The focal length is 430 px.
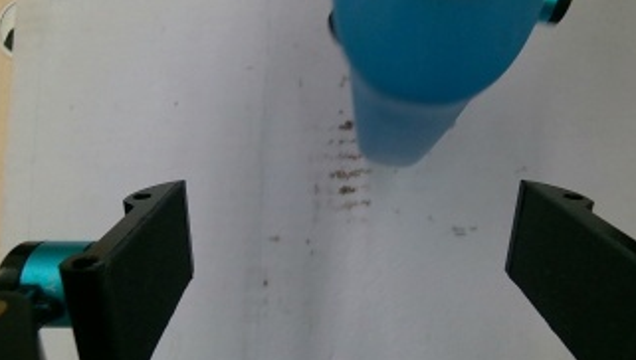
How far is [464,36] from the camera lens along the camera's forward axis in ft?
0.306

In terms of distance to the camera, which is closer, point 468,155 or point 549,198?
point 549,198

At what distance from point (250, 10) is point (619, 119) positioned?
0.265 meters

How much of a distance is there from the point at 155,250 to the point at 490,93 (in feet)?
0.883

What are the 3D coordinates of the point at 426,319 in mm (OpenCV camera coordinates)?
(73, 94, 286)

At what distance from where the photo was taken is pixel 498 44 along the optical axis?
3.82 inches

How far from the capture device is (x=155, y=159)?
1.033ft

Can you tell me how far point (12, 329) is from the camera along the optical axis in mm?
59

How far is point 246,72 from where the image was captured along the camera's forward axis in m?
0.315

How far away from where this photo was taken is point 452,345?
28.2cm

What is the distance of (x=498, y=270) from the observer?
11.21 inches

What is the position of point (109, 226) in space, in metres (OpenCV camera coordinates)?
(-0.153, 0.035, 0.313)

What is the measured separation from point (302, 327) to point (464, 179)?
0.494 feet

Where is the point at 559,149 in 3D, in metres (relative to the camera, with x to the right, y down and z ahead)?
(0.162, -0.020, 0.289)

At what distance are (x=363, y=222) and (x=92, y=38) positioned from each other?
0.814 feet

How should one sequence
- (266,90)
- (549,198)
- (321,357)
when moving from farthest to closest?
(266,90), (321,357), (549,198)

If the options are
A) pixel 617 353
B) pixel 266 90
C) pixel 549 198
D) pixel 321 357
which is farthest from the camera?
pixel 266 90

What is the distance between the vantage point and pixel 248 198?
306 mm

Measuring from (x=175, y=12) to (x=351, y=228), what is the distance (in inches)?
8.15

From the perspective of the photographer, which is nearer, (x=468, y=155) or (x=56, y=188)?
(x=468, y=155)

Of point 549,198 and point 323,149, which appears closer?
point 549,198

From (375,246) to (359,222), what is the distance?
0.064 feet

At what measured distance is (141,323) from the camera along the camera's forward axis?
3.13 inches
